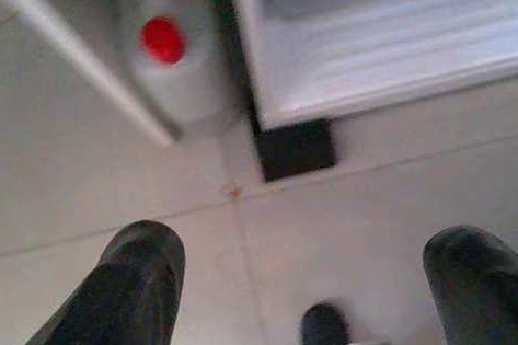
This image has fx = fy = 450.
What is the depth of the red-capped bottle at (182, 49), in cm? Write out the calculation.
Actual size ~ 9.4 cm
Opposite edges: (128, 65), (218, 39)
Apparent size = sqrt((218 - 128)**2 + (65 - 39)**2) = 94 px
Depth = focal length * actual size / apparent size = 450 * 9.4 / 94 = 45.0 cm
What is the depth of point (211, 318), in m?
0.65
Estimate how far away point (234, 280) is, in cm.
64.7
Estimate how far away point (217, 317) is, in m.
0.65
